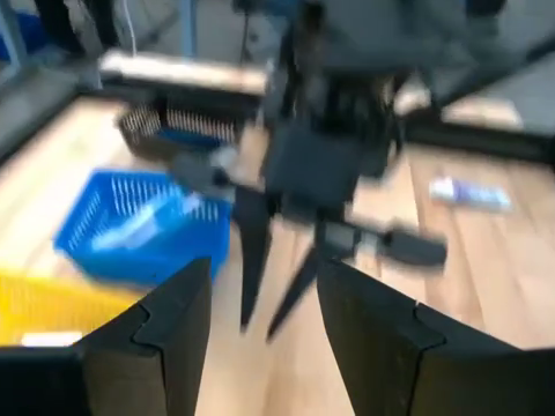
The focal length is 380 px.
The distance from the fingertips to the yellow tray located at column 5, row 305 is 30.4 centimetres.
Counting only the direction the gripper points, the blue tray located at column 118, row 191 is ahead of the jaw tips by 29.9 centimetres.
The blue tray located at column 118, row 191 lies to the gripper's left.
